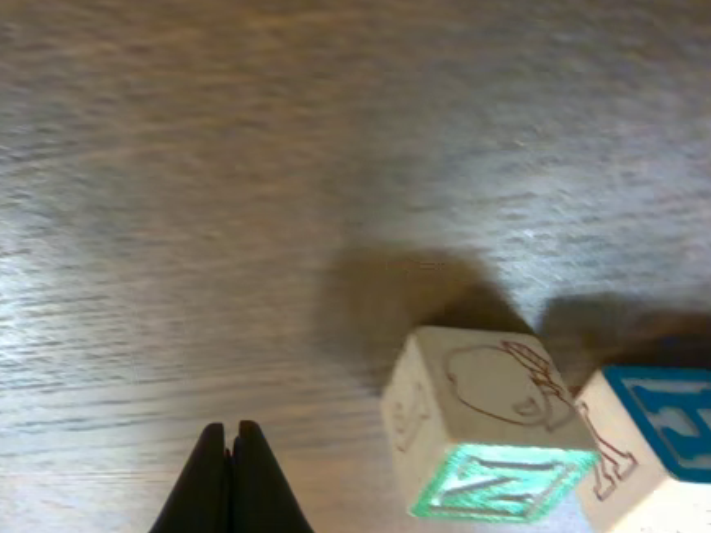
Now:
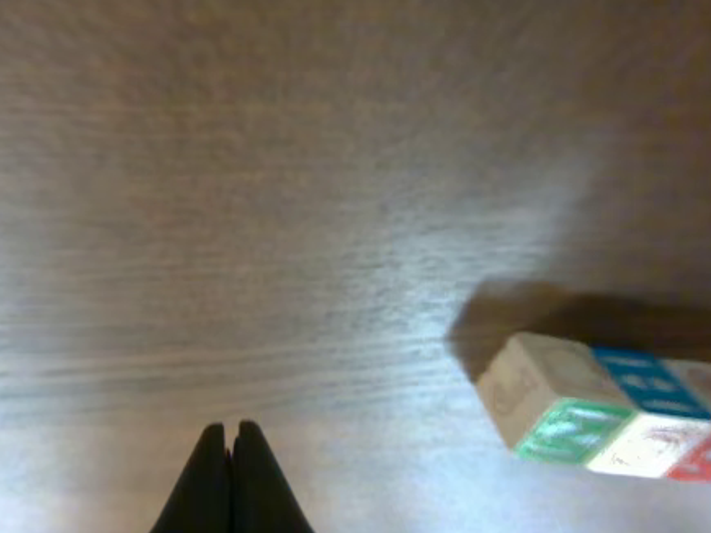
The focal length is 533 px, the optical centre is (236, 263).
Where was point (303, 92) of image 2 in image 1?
[158, 8]
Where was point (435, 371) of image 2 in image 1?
hidden
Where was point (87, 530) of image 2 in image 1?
out of view
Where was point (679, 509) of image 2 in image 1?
out of view
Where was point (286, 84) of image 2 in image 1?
out of view
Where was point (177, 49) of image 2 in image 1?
out of view
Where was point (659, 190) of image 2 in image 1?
out of view
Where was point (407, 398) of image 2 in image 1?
hidden
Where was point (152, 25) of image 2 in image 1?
out of view
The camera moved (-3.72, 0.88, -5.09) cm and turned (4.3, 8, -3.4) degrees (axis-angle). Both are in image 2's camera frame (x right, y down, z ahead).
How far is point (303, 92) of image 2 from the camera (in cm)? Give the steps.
Match in image 1: (158, 8)
Lens distortion: small
With the camera's turn undone = (158, 8) rotated by (-4.3, -8, 3.4) degrees = (98, 43)
Shift in x = 98 − 303 = -205 px
Pixels from centre = 98 − 236 = -138 px
Depth = (focal length × move right − pixels from centre × move ahead) / shift = (533 × (-3.72) − (-138) × (-5.09)) / (-205) = (-1982.76 − 702.42) / (-205) = -2685.18 / (-205) = 13.1 cm
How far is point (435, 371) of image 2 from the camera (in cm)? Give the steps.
Match in image 1: hidden, so can't triangulate
Depth by eye ≈ 19.1 cm
